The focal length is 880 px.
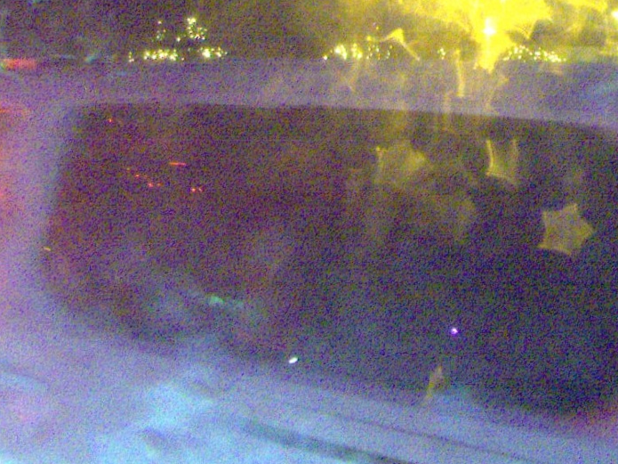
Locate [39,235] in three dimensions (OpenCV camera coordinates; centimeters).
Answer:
(-63, 1, 220)

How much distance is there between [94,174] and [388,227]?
90cm

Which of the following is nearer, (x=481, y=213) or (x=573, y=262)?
(x=573, y=262)

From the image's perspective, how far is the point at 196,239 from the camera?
6.57ft

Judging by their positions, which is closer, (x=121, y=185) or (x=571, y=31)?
(x=571, y=31)

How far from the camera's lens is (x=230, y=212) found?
6.45 ft

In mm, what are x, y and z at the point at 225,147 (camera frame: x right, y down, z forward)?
(-176, -174, 1924)

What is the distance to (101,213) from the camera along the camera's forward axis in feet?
7.02

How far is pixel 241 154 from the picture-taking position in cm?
187

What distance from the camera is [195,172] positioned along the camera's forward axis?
1947 millimetres

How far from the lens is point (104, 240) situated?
2.12 meters

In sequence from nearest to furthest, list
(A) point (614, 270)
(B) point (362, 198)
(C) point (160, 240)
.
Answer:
1. (A) point (614, 270)
2. (B) point (362, 198)
3. (C) point (160, 240)

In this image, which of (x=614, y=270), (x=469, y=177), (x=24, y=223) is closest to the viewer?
(x=614, y=270)

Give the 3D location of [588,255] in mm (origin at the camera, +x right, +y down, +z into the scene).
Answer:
(437, 35, 1333)

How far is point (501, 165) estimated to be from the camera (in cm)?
146

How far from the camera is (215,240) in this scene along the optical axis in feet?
6.46

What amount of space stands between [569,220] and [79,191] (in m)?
1.27

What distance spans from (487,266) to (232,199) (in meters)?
0.61

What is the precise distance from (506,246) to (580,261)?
15 cm

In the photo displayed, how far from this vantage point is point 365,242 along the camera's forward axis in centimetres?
157

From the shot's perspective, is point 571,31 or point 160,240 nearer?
point 571,31

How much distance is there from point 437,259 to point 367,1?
1.75 feet

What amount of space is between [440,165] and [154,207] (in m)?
0.77
